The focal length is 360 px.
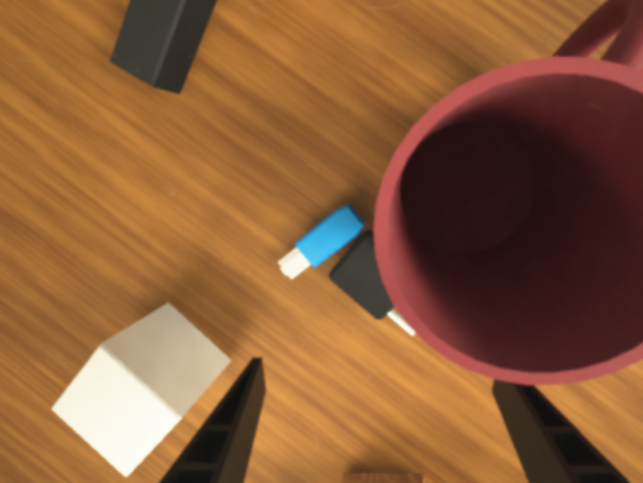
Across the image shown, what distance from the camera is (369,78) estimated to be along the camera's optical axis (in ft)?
0.568

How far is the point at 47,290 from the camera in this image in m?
0.251

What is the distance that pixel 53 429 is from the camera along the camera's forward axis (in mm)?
278

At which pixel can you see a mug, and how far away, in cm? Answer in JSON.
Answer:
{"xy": [559, 206], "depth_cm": 13.5}

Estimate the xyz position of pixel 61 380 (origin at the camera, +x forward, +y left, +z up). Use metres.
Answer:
(0.266, 0.174, -0.093)

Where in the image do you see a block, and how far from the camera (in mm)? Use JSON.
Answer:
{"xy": [139, 385], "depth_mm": 182}

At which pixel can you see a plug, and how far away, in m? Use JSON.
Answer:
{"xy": [322, 240], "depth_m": 0.184}

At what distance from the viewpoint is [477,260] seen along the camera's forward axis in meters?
0.162

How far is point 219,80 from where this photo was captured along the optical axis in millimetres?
191

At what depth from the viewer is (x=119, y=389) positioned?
18.5 cm

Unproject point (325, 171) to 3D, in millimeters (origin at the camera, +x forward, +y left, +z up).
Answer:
(189, -3, 37)

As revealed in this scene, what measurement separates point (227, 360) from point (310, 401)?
55mm

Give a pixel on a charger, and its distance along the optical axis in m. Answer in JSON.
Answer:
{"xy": [365, 280], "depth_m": 0.182}

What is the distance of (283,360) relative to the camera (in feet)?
0.726

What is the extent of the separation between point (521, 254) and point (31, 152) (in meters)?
0.275

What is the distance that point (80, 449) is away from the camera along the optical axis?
10.90 inches
